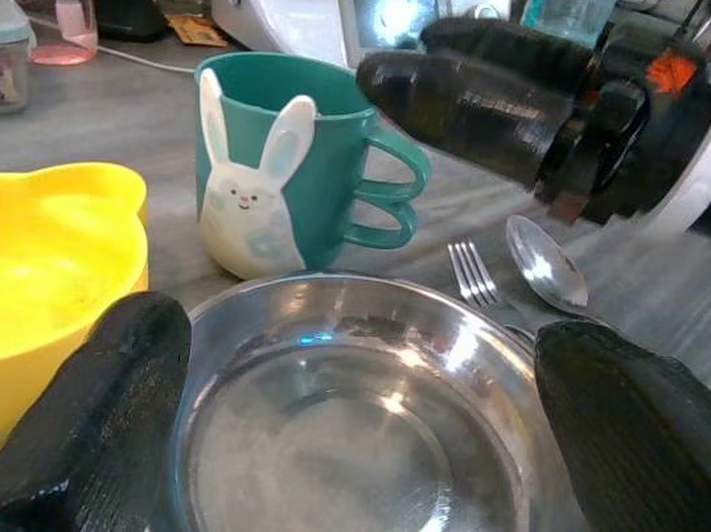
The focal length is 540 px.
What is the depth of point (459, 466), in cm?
19.4
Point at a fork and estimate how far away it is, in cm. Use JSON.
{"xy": [479, 292], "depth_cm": 28.1}
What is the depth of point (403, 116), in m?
0.188
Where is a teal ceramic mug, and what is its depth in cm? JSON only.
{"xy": [288, 127], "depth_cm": 19.6}
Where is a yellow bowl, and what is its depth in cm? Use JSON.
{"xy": [15, 260], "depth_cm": 22.1}
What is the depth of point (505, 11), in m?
0.539
